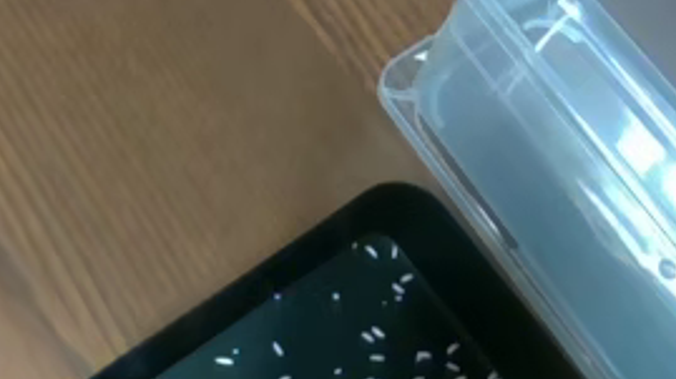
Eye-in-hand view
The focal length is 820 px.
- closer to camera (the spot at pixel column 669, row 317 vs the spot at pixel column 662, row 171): the spot at pixel column 669, row 317
